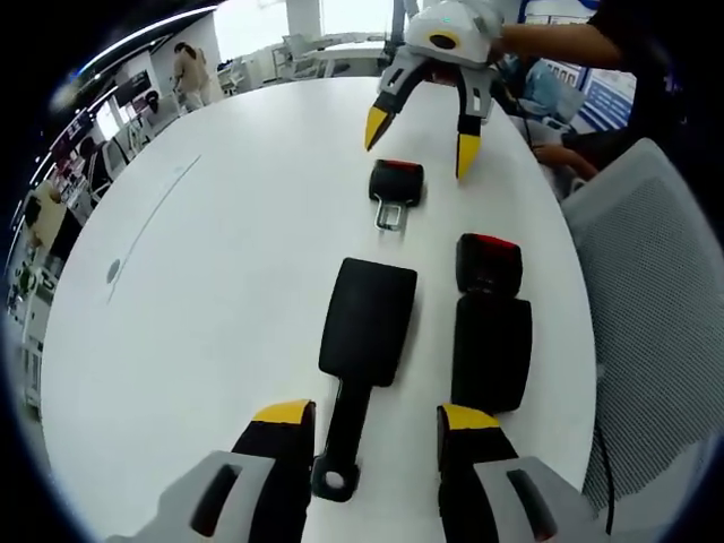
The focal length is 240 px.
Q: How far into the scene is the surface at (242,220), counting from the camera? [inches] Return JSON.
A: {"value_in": 9.0}
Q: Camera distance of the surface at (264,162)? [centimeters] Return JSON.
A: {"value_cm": 27.7}
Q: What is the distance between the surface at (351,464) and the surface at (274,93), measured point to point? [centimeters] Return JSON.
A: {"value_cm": 77.7}
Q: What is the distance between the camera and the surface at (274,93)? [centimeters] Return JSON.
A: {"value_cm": 45.6}
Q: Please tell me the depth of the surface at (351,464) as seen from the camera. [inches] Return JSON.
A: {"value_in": 5.0}
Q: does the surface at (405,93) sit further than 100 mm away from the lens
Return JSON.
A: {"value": true}
